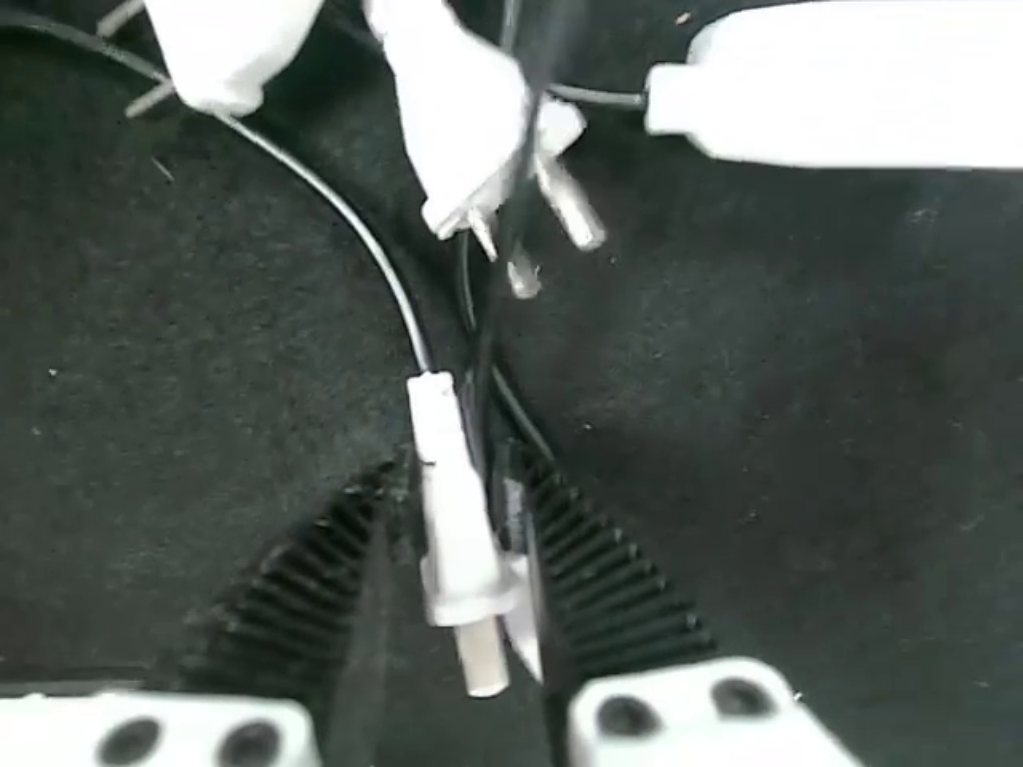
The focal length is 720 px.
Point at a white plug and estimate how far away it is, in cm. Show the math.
Position in the image: (470, 590)
Edges: (437, 373), (486, 695)
Apparent size = sqrt((486 - 437)^2 + (695 - 373)^2) = 326 px
Actual size: about 5.6 cm
Depth = focal length * actual size / apparent size = 720 * 5.6 / 326 = 12.4 cm
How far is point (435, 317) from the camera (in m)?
0.135
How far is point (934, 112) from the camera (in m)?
0.103
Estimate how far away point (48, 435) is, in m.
0.138
